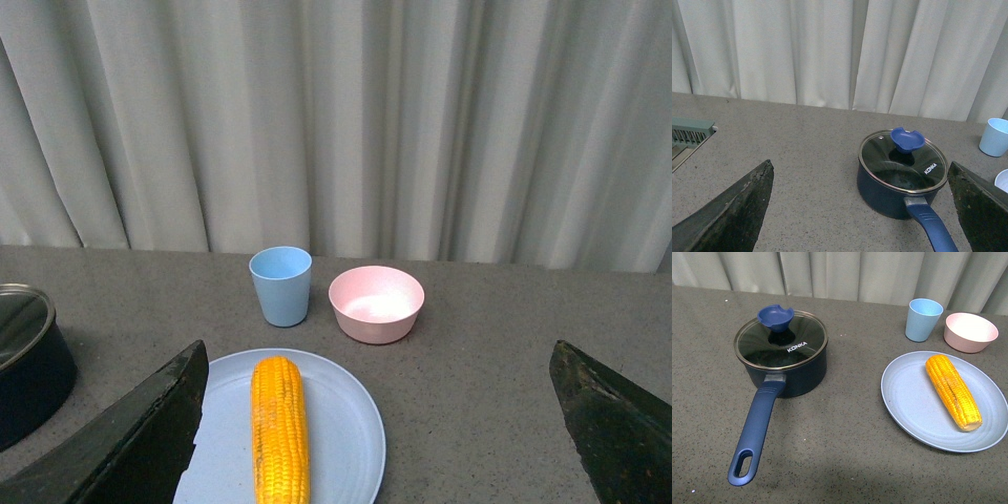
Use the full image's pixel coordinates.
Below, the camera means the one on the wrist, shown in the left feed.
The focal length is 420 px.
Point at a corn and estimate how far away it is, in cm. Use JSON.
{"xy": [279, 428], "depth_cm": 34.4}
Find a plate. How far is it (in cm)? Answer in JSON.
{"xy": [352, 431], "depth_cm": 38.9}
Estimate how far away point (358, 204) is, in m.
0.647
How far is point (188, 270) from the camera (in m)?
0.656
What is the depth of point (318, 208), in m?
0.683
